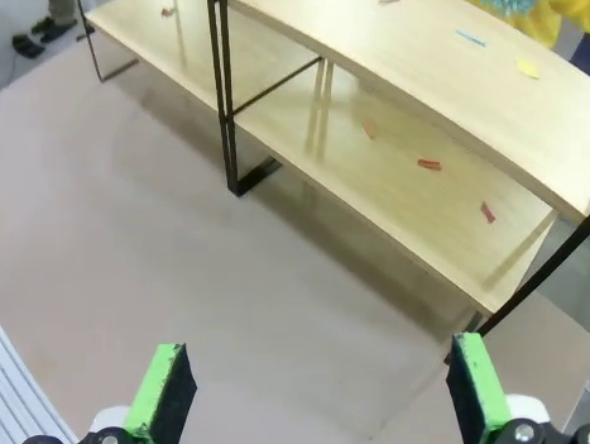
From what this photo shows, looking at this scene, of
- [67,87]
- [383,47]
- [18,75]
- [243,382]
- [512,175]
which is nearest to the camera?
[512,175]

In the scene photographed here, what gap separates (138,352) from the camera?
0.565m

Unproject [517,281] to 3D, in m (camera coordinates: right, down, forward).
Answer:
(0.244, 0.066, 0.458)

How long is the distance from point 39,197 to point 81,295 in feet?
0.693

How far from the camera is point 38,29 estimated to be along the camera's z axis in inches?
92.74

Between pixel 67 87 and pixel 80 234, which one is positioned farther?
pixel 67 87

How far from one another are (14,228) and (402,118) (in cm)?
62.8

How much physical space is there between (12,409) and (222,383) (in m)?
0.407

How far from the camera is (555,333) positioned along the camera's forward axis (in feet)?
1.933

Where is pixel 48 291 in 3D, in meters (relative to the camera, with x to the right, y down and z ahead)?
(-0.363, 0.102, 0.601)

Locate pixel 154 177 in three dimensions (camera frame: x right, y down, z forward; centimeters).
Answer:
(-22.9, -7.2, 72.0)

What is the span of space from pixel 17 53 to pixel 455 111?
281.6cm

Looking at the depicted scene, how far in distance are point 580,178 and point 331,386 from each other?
0.385 m

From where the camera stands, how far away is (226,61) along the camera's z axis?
0.492m

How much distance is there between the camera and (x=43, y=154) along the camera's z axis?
74.1 cm

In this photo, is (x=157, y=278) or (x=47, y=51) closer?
(x=157, y=278)

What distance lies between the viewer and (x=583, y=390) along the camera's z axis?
53.8 centimetres

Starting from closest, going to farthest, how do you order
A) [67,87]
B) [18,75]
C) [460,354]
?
1. [460,354]
2. [67,87]
3. [18,75]

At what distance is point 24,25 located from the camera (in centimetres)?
245.9

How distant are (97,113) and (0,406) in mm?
562

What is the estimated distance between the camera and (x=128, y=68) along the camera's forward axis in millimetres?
871

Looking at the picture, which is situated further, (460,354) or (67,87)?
(67,87)

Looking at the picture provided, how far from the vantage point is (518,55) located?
1.292 feet
